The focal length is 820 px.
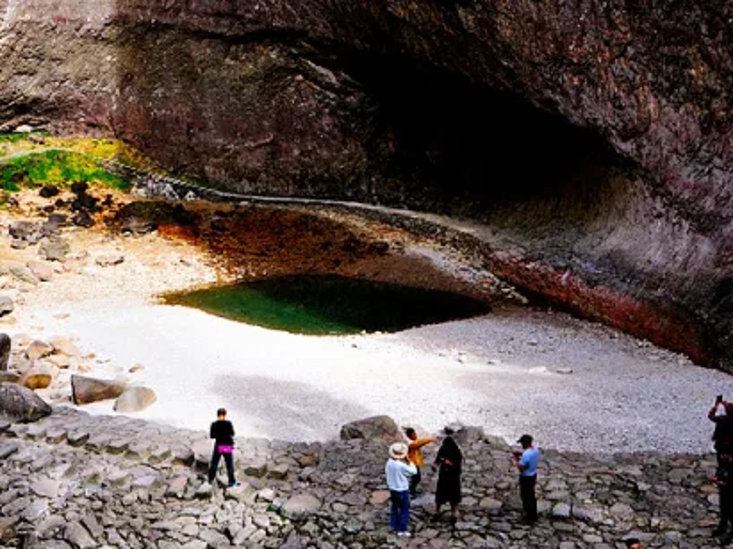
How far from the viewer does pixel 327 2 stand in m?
26.7

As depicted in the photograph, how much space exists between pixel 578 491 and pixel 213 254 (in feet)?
52.2

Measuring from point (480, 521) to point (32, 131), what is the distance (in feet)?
85.7

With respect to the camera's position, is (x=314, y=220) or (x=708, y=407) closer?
(x=708, y=407)

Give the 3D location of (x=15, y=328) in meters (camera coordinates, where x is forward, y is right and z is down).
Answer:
(17.93, -7.80, 1.20)

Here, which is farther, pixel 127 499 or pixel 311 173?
pixel 311 173

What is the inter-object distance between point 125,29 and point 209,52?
355cm

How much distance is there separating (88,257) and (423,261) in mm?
9875

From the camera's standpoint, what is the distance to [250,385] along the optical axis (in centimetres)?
1558

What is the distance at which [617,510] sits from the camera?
36.0 feet

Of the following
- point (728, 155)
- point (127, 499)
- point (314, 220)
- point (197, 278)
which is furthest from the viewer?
point (314, 220)

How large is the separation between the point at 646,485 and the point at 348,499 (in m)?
4.01

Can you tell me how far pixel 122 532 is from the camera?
10626 millimetres

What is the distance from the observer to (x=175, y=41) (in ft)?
99.2

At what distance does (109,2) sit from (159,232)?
10107 mm

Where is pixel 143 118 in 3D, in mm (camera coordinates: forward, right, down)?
(31155, -8661, -6059)

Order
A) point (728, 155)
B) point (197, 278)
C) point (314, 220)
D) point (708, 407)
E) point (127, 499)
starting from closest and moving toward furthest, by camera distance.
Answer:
point (127, 499) < point (708, 407) < point (728, 155) < point (197, 278) < point (314, 220)

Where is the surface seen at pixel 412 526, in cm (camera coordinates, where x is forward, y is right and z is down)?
(1073, 57, 318)

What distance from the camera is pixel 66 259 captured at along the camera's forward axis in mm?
23290

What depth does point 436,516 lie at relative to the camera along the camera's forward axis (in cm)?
1090

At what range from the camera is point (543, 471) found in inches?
470

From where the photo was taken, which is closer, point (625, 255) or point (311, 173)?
point (625, 255)

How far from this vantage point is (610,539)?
34.2 feet
